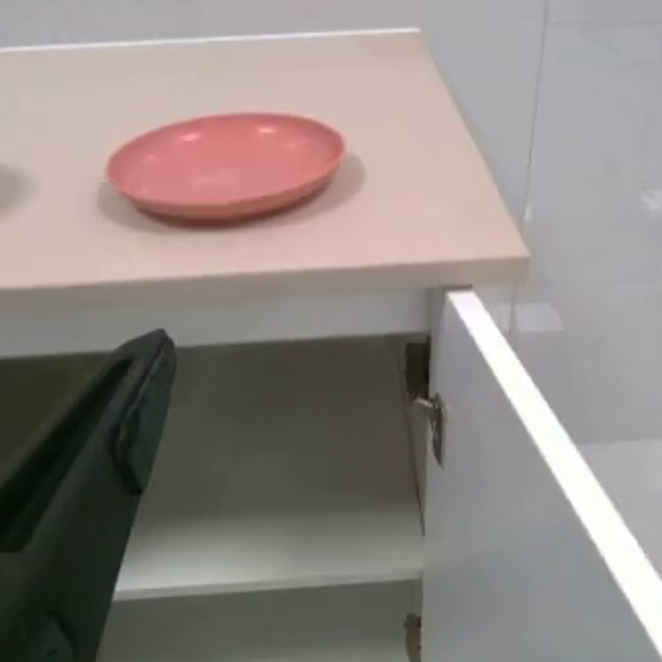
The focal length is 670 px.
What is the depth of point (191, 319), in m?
0.408
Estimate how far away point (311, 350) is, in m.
0.875
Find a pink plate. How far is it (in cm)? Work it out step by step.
Position in the image: (225, 166)
Endpoints: (109, 178), (341, 157)
Apparent size = √((341 - 109)² + (178 - 157)²) = 233 px
Physical size ≈ 16.0 cm
Distance from the camera = focal length × physical size / apparent size = 670 × 16.0 / 233 = 46.0 cm
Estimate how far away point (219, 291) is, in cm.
38.6
